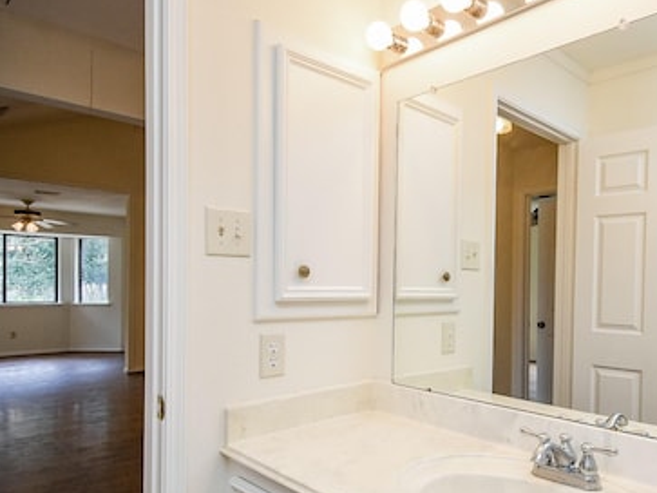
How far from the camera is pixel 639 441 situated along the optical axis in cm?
95

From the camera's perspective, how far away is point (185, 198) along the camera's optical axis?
4.18ft

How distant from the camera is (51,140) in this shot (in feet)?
18.3

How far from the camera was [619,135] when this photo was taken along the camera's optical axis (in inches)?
43.8

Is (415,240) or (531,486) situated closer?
(531,486)

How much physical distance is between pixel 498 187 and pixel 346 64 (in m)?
0.61

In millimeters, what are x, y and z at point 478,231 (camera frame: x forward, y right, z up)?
(1450, 456, 43)

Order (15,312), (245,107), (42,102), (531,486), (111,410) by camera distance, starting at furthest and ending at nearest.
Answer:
1. (15,312)
2. (111,410)
3. (42,102)
4. (245,107)
5. (531,486)

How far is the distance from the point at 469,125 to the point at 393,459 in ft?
3.21

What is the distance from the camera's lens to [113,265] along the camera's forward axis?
30.7ft

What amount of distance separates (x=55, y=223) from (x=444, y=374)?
7872mm

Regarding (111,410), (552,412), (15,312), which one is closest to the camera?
(552,412)

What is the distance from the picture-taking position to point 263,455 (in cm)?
118

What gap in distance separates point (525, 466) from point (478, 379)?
33cm

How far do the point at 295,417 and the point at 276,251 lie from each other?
48cm

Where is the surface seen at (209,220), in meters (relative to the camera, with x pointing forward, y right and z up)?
(1.32, -0.29, 0.06)

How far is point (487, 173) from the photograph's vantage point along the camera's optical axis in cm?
145

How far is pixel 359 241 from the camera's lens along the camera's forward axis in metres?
1.60

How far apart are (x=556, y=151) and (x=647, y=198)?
28 centimetres

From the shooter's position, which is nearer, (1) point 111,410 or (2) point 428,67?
(2) point 428,67

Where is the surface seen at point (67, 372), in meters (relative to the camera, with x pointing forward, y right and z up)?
(7.05, -3.44, -1.73)

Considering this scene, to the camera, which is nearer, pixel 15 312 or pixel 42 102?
pixel 42 102

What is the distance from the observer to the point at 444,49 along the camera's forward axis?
1529 millimetres
